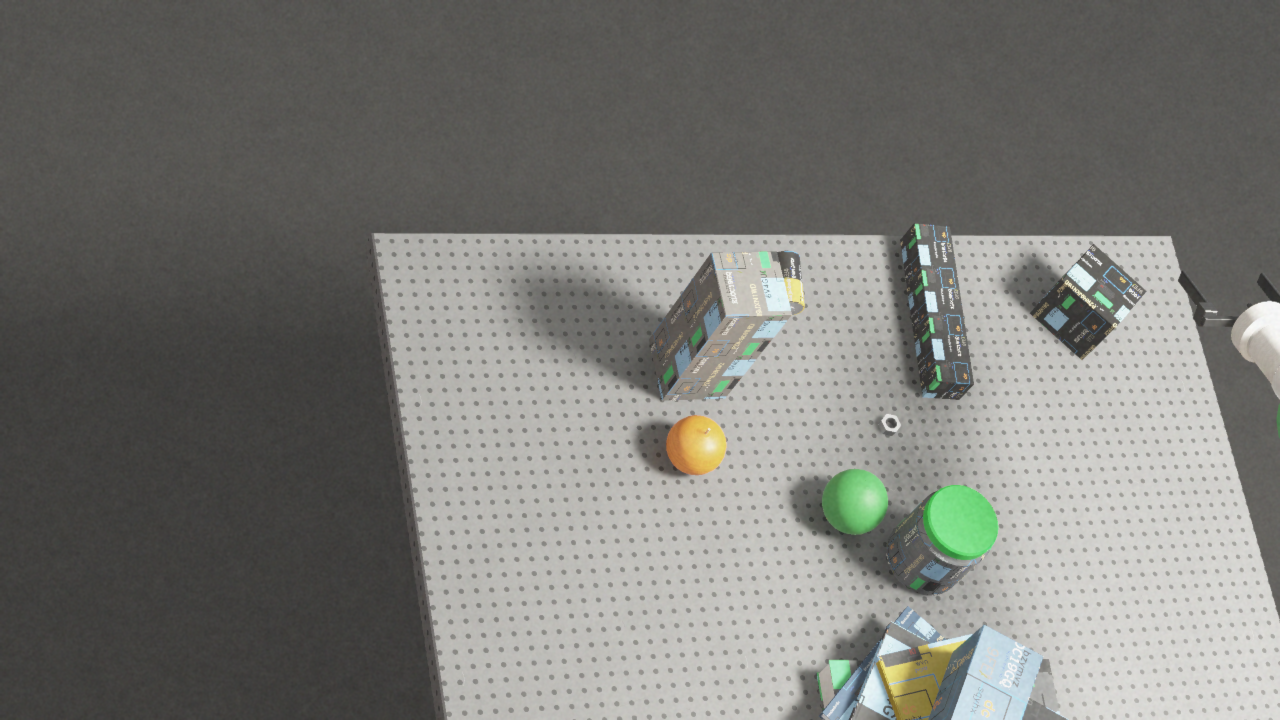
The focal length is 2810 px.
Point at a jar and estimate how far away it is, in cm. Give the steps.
Pixel: (942, 540)
Opposite edges: (901, 581), (984, 498)
Span in the image = √((984 - 901)² + (581 - 498)²) = 117 px
Actual span ≈ 12.2 cm
Depth = focal length · actual span / span in the image = 2810 · 12.2 / 117 = 293.0 cm
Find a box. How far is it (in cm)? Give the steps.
Pixel: (1088, 302)
Opposite edges: (1057, 337), (1119, 267)
Span in the image = √((1119 - 1057)² + (337 - 267)²) = 94 px
Actual span ≈ 10.1 cm
Depth = focal length · actual span / span in the image = 2810 · 10.1 / 94 = 301.9 cm
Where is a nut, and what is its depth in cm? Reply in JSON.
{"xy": [886, 428], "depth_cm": 292.7}
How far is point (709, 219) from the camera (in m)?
4.11
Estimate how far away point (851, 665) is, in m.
2.76
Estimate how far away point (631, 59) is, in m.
4.20
